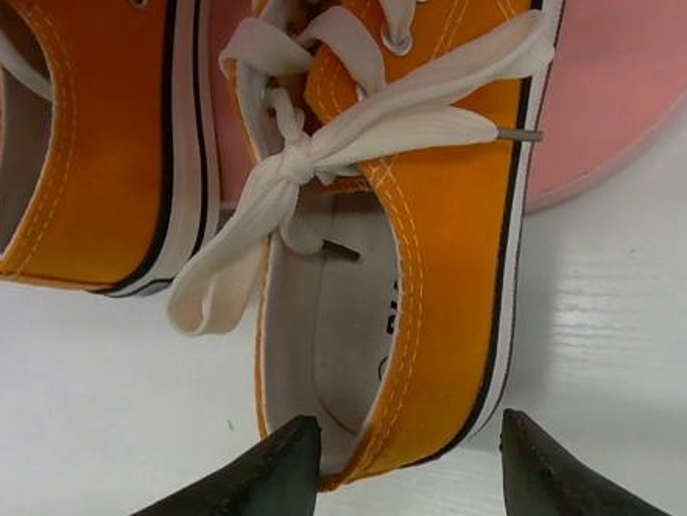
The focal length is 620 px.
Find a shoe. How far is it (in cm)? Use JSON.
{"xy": [430, 226], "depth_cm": 15.1}
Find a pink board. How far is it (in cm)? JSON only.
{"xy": [641, 33], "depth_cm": 18.7}
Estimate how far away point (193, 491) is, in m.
0.096
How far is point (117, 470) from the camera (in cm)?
29.7
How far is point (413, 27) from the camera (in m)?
0.157
